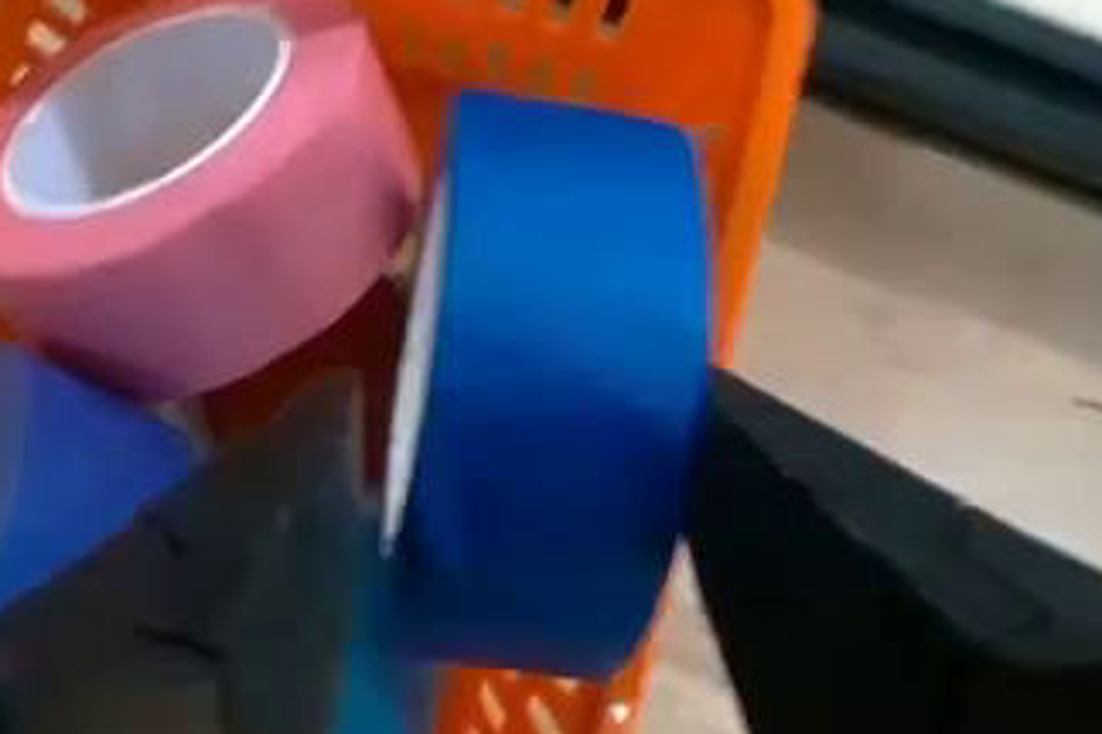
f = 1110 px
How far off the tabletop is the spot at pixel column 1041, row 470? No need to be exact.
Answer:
about 0 centimeters
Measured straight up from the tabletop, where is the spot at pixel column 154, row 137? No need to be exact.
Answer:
about 5 centimeters
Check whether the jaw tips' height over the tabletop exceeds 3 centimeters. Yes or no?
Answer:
yes
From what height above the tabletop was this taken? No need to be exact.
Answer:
about 18 centimeters
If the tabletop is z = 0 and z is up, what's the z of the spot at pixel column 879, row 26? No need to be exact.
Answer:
about 2 centimeters
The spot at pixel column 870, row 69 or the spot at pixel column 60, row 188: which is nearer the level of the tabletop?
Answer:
the spot at pixel column 870, row 69
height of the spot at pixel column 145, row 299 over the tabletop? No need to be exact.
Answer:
about 5 centimeters
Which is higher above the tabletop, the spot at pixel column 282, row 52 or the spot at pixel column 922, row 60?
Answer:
the spot at pixel column 282, row 52
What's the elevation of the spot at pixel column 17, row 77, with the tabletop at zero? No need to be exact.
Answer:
about 3 centimeters
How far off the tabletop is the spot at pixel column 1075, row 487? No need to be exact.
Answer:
about 0 centimeters
